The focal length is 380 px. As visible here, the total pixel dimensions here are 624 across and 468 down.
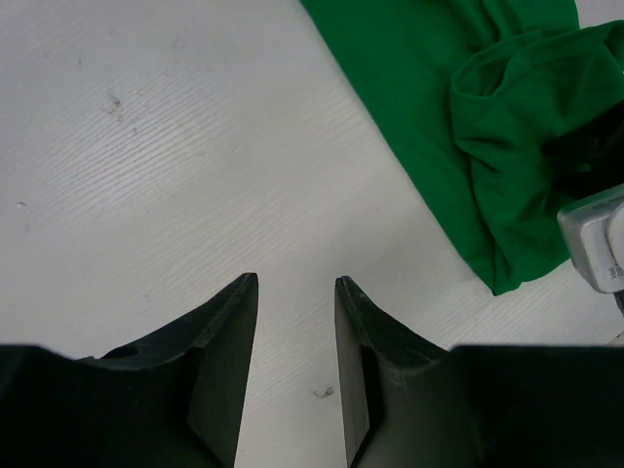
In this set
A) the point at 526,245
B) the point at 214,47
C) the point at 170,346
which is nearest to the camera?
the point at 170,346

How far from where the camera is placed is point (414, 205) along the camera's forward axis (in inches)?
12.24

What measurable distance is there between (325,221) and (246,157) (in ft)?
0.26

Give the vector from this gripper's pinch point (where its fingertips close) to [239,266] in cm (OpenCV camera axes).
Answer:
(-4.7, 0.4, 14.4)

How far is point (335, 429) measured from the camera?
32.4 centimetres

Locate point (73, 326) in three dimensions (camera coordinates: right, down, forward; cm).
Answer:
(-17.3, 6.3, 27.8)

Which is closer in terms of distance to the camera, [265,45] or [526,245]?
[265,45]

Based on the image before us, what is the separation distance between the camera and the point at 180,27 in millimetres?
266

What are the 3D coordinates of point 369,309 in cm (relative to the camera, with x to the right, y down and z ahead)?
(1.7, 1.9, 10.5)

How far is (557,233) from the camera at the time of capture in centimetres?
31.5

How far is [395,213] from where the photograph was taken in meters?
0.31

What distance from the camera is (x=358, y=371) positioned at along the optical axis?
0.250ft

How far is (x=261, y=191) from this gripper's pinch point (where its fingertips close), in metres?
0.15

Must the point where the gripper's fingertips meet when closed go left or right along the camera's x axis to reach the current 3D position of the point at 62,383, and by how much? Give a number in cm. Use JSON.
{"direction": "left", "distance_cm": 2.0}

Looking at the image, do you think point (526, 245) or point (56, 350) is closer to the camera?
point (56, 350)

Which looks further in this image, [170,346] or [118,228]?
[118,228]

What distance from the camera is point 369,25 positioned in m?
0.28

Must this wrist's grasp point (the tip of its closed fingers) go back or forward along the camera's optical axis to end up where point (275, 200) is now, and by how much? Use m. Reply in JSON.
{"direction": "forward", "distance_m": 0.142}

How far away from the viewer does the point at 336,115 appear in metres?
0.29

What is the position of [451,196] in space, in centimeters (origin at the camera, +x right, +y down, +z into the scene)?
(11.8, -3.6, 31.1)

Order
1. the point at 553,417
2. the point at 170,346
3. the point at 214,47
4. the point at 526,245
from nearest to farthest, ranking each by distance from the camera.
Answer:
the point at 553,417 < the point at 170,346 < the point at 214,47 < the point at 526,245

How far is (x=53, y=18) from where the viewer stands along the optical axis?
0.828 feet

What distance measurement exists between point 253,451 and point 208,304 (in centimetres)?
25.8

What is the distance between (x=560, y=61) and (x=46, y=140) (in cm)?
38.1

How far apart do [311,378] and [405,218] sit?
6.00 inches

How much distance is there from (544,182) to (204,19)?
0.29 m
